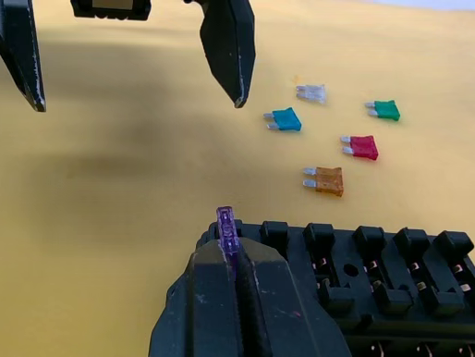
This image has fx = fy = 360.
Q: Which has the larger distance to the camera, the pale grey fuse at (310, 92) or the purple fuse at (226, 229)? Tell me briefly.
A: The pale grey fuse.
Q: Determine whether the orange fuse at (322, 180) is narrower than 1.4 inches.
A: Yes
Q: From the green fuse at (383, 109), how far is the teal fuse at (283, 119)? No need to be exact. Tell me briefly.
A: Best guess: 3 inches.
